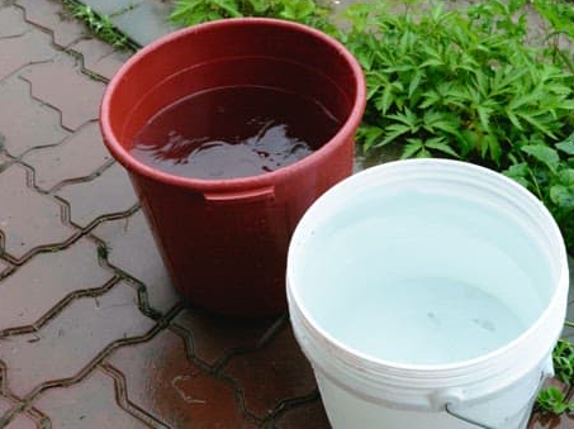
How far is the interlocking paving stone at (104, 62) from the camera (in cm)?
297.9
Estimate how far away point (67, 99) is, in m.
2.88
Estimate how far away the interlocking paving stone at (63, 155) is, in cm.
266.4
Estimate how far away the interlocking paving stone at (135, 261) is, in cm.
239.8
